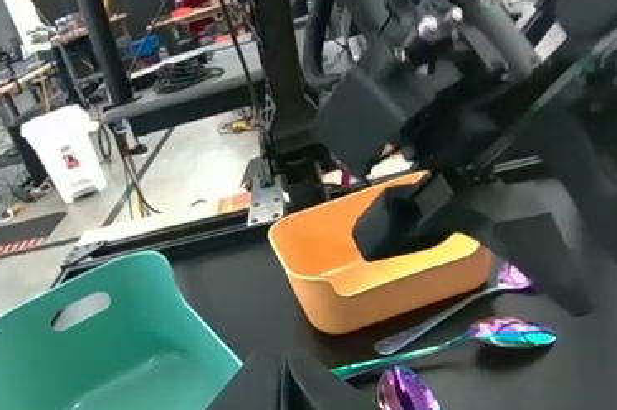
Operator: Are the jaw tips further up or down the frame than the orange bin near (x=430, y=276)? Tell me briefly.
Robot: The jaw tips are further down in the frame.
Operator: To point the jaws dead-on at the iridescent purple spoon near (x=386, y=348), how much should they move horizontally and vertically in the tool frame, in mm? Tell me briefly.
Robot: Move 127 millimetres right and 166 millimetres down.
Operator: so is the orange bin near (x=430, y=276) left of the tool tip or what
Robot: No
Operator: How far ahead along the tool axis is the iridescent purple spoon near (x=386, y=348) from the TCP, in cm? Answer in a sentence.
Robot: Moving straight along its axis, the tool tip reaches the level of the iridescent purple spoon near (x=386, y=348) after 33 centimetres.
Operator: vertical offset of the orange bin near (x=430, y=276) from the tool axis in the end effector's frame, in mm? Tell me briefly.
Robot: You'd move 107 millimetres down.
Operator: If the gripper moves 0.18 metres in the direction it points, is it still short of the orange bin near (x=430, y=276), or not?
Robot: Yes
